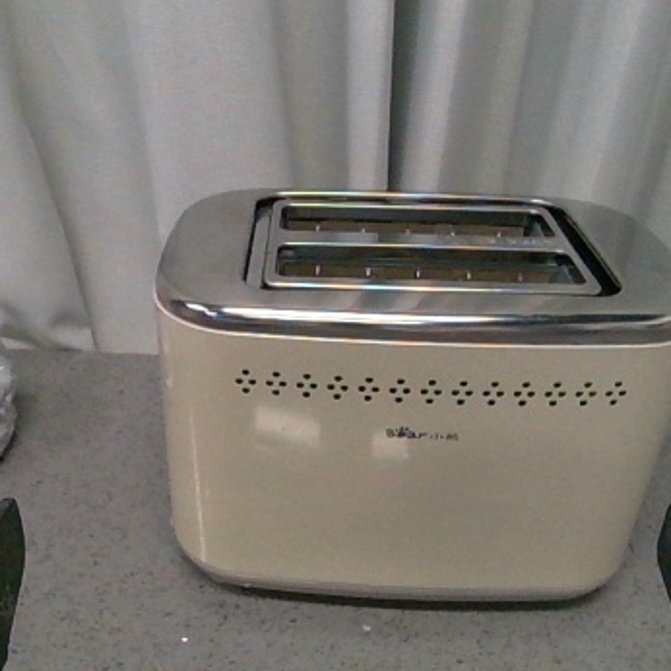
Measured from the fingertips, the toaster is 24.4 cm away.
